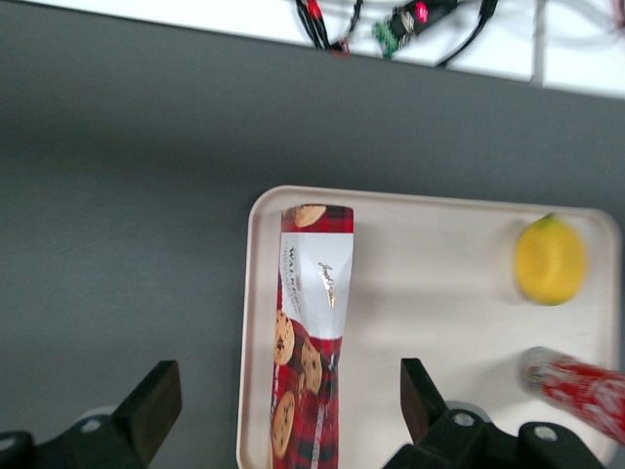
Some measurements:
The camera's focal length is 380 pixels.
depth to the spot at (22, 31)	31.7 centimetres
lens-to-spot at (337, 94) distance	36.3 centimetres
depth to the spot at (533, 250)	36.9 centimetres
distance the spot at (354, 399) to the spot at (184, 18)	38.5 centimetres
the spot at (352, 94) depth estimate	36.6 centimetres
